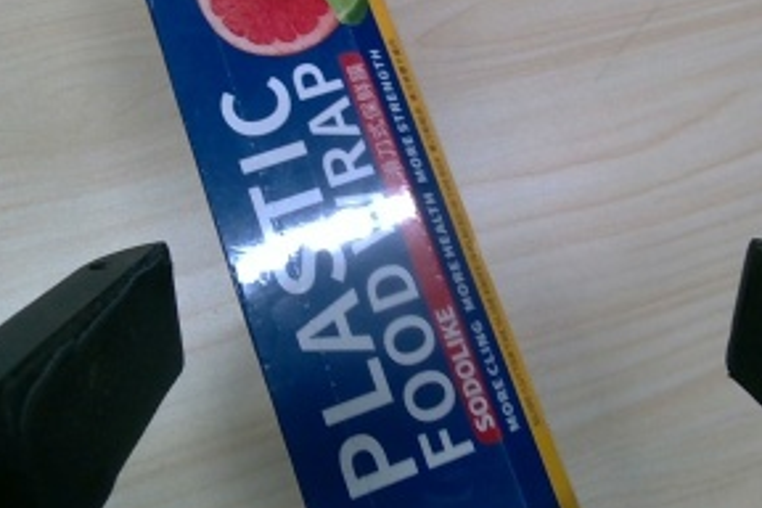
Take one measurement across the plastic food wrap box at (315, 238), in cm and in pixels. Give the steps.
Physical size ≈ 4.8 cm
Edge pixels: (232, 269), (455, 187)
Apparent size = √((455 − 232)² + (269 − 187)²) = 238 px
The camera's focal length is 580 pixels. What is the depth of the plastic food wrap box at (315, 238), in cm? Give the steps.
Distance = focal length × physical size ÷ apparent size = 580 × 4.8 ÷ 238 = 11.7 cm
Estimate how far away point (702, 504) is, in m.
0.174
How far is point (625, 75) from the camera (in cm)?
19.7
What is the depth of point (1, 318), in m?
0.148
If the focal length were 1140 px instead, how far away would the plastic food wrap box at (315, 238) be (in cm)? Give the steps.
Distance = focal length × physical size ÷ apparent size = 1140 × 4.8 ÷ 238 = 23.0 cm
